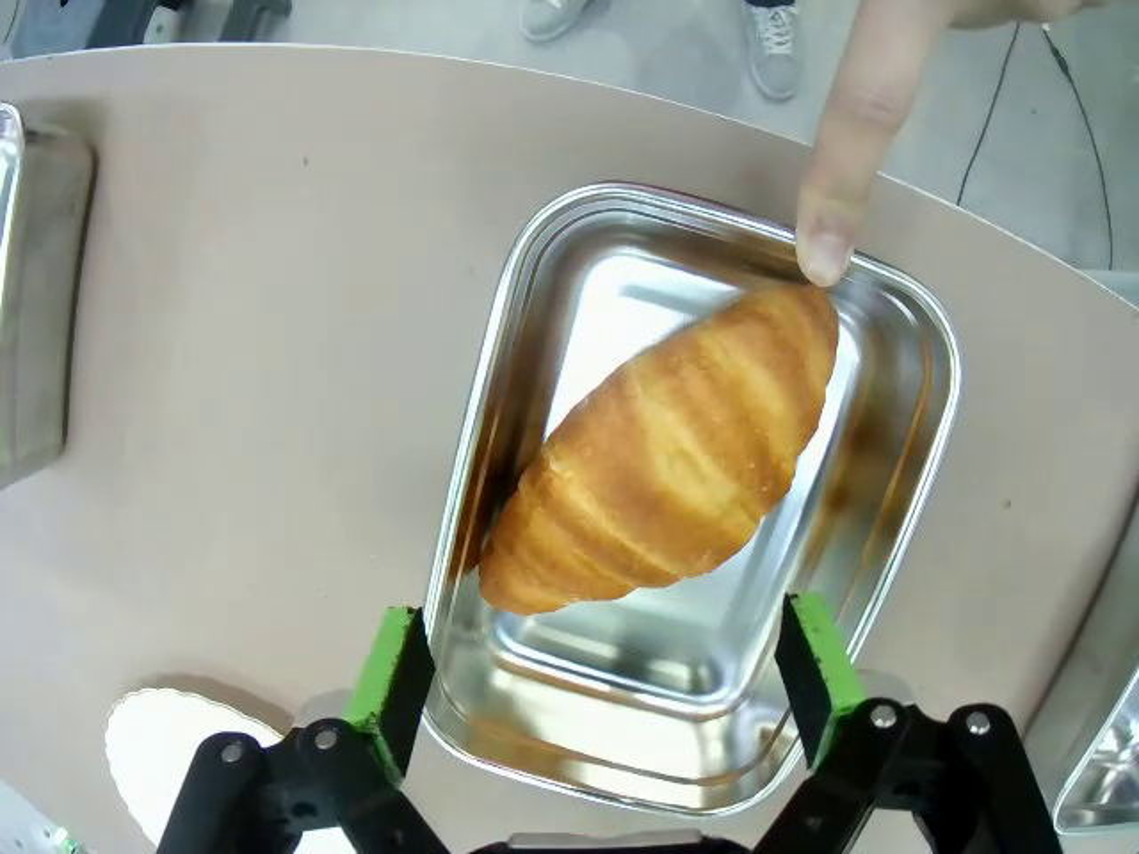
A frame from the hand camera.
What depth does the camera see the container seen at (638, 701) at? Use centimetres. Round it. Approx. 24 centimetres
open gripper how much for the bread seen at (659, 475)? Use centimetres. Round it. Approx. 6 centimetres
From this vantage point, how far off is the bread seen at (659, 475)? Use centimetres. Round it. Approx. 17 centimetres
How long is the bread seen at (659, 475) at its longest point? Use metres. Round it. Approx. 0.14 metres
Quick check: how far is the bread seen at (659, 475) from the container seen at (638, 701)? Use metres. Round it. Approx. 0.11 metres
